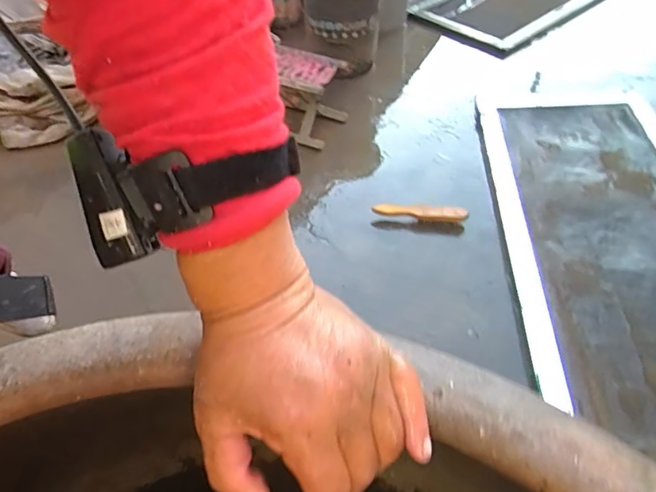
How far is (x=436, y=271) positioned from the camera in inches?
50.36

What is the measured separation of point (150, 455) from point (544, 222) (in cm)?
121.0

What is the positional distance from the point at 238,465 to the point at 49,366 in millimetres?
125

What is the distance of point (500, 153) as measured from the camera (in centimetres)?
154.8

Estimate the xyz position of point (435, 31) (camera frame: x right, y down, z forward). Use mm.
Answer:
(509, -1016, 2270)

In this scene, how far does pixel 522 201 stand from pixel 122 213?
1371 mm

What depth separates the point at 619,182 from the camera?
4.771ft

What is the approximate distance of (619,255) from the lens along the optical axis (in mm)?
1273

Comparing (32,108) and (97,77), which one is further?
(32,108)

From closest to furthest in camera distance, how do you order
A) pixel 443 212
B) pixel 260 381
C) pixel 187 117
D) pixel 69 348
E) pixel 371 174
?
pixel 187 117 < pixel 260 381 < pixel 69 348 < pixel 443 212 < pixel 371 174

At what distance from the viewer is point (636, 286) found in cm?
120.4

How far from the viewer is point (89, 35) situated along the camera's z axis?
0.624 feet

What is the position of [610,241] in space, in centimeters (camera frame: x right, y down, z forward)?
(77.0, -1.2, 131.0)

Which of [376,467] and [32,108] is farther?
[32,108]

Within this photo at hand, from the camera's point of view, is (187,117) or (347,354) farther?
(347,354)

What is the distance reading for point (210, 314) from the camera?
0.245m

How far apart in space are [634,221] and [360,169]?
0.807 metres

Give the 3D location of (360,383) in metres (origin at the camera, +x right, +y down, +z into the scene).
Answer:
(0.016, 0.067, 0.233)

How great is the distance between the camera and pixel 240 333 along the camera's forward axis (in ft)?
0.779

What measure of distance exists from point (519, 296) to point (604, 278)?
25.5 centimetres

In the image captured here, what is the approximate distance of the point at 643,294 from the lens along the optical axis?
118.6 centimetres

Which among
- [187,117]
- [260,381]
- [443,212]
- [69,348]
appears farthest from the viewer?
[443,212]

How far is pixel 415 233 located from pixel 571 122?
2.552 ft
